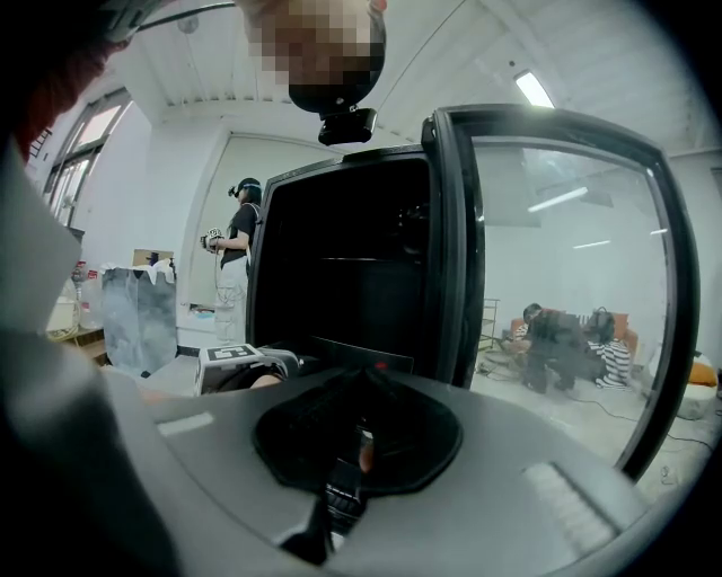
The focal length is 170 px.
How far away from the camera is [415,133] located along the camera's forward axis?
166.2 centimetres

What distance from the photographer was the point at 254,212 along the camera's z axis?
1006 millimetres

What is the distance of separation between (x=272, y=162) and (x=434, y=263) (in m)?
2.170

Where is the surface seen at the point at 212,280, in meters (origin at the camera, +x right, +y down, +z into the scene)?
(-1.454, -0.047, 1.306)

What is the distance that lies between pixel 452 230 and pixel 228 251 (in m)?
1.331

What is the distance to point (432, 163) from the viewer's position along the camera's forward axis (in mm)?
193

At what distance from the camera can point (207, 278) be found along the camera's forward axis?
1283 mm

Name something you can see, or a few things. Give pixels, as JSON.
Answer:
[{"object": "fridge door", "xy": [564, 283]}]

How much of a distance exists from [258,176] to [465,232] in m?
2.133

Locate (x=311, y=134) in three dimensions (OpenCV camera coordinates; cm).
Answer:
(-61.1, -172.9, 153.2)

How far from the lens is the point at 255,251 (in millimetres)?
298

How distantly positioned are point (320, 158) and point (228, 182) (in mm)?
1066

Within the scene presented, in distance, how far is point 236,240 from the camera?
947 mm

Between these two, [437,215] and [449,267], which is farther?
[437,215]

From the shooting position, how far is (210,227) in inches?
52.04

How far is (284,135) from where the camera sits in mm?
1491
